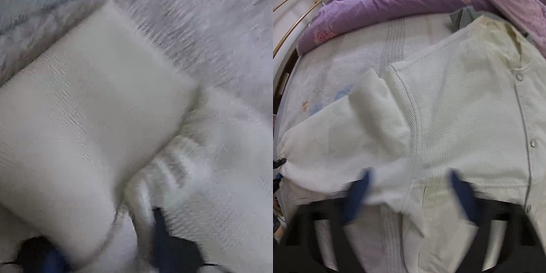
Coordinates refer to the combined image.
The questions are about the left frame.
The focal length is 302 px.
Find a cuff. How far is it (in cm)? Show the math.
Position in the image: (71, 127)
Edge pixels: (21, 70), (132, 176)
Apparent size = √((132 - 21)² + (176 - 70)²) = 153 px
Actual size ≈ 6.3 cm
Depth = focal length · actual size / apparent size = 302 · 6.3 / 153 = 12.4 cm
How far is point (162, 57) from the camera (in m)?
0.15
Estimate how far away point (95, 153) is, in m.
0.12
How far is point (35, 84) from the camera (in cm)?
11.7
